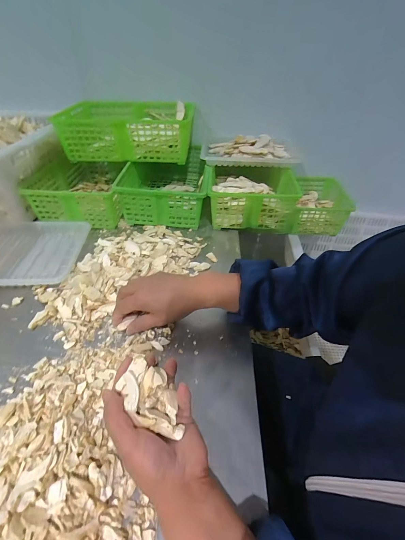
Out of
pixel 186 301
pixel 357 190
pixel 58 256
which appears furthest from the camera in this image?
pixel 357 190

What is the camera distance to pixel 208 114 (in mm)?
758

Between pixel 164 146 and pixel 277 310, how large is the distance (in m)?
0.528

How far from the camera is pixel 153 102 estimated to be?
2.576ft

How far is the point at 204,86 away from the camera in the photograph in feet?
2.034

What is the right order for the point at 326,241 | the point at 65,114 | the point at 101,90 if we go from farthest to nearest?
the point at 326,241
the point at 101,90
the point at 65,114

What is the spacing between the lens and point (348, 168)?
0.877 metres

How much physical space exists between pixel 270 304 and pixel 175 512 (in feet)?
0.844

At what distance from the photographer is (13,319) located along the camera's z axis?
18.09 inches

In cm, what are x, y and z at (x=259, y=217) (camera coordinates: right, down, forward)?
(14.0, -12.9, 64.8)

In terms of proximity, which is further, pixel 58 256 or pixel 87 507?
pixel 58 256

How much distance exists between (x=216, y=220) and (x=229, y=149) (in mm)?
220

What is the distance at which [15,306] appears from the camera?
0.479 metres

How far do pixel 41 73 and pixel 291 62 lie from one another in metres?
0.743

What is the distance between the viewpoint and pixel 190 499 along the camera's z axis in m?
0.244

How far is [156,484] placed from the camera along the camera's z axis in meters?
0.243

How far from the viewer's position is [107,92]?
79.5cm

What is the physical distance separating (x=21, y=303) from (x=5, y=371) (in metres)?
0.135

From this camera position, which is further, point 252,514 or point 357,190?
point 357,190

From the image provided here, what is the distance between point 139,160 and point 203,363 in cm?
55.4

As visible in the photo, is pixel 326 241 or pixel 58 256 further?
pixel 326 241

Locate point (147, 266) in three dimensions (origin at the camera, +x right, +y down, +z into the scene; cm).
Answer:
(-11.1, -0.7, 53.7)

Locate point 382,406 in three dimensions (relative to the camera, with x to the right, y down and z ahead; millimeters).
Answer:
(145, 110, 212)
